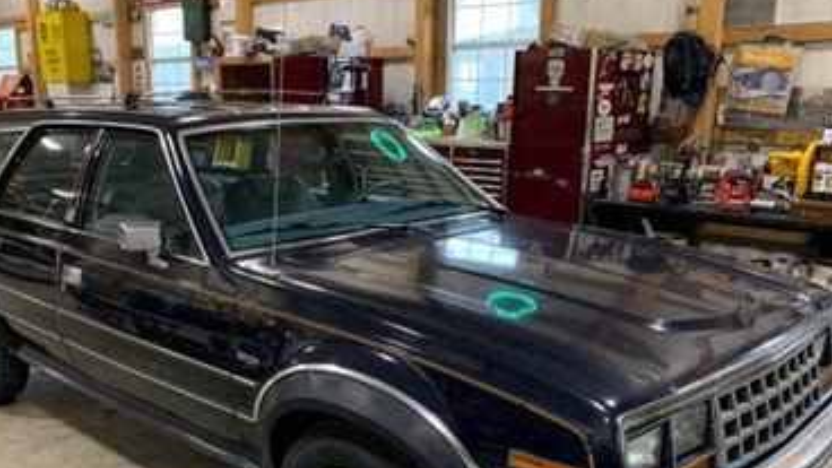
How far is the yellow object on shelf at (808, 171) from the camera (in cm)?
451.4
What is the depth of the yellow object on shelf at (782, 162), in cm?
496.1
